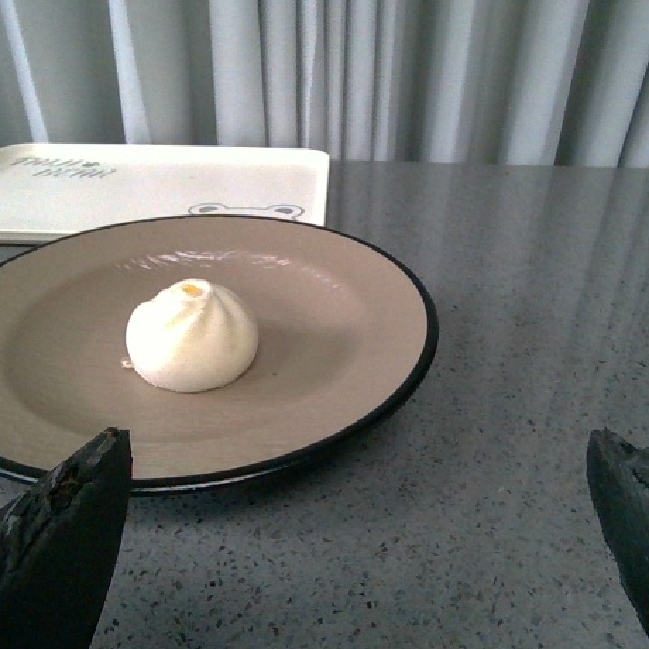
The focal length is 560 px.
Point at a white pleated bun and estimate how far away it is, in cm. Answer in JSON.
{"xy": [192, 340], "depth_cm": 22.8}
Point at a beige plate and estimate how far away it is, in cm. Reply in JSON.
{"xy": [329, 343], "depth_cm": 26.8}
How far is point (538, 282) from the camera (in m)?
0.388
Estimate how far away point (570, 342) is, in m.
0.322
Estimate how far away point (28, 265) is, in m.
0.291
